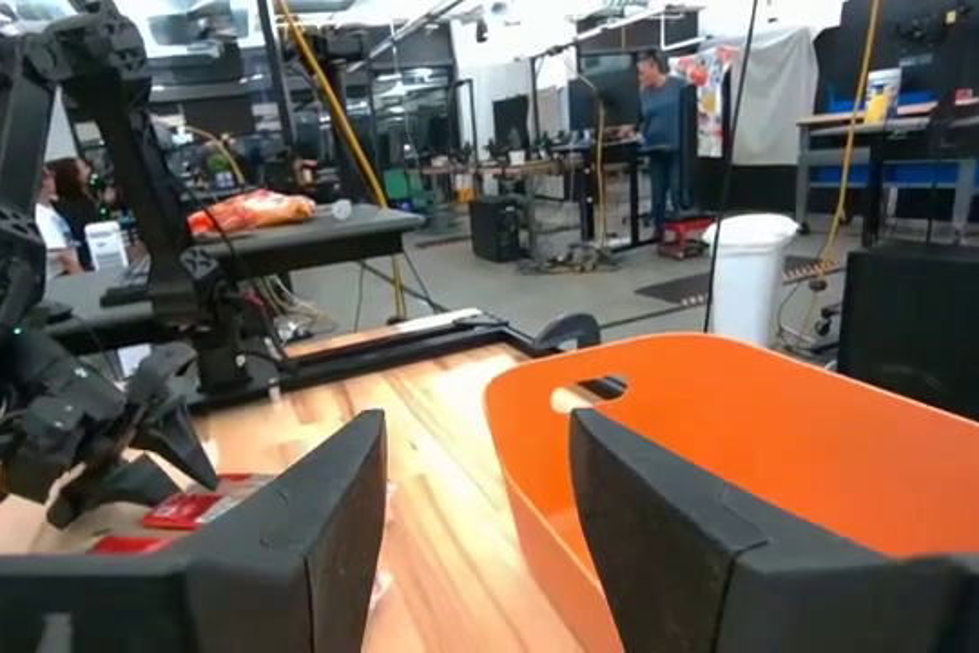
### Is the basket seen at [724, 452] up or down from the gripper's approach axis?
down

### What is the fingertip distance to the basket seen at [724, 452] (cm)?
36.2 cm

